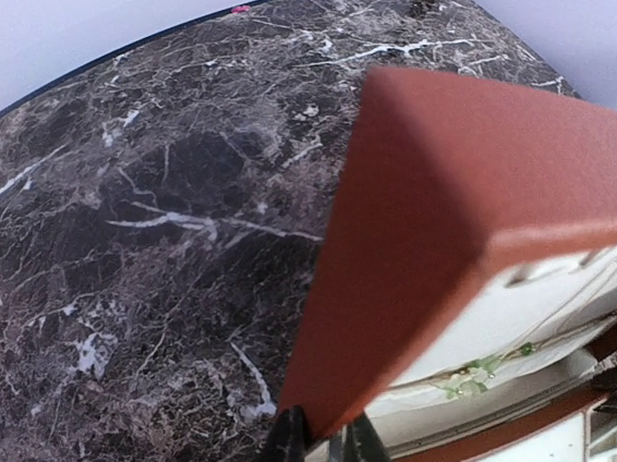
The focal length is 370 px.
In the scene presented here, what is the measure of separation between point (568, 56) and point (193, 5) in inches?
24.19

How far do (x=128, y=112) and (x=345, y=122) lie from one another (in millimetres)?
192

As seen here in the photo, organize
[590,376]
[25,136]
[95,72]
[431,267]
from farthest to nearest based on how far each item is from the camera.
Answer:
[95,72]
[25,136]
[590,376]
[431,267]

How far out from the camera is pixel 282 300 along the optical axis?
0.246 metres

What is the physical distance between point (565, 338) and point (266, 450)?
0.156 meters

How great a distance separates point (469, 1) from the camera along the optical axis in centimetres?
51.6

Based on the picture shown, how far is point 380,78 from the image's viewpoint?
0.042 metres

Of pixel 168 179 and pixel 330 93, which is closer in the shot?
pixel 168 179

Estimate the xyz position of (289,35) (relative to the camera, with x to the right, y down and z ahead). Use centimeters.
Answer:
(-2.1, -21.0, 36.5)

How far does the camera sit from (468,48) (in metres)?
0.435

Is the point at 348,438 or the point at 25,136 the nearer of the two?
the point at 348,438

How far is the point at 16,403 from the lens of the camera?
0.577 feet

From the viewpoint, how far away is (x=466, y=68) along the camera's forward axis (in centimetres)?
41.0

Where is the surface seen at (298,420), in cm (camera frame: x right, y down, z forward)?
(-0.3, 4.7, 8.6)

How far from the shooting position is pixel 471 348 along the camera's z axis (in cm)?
11.3

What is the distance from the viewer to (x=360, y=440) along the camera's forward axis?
0.242ft

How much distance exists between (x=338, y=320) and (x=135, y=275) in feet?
0.693
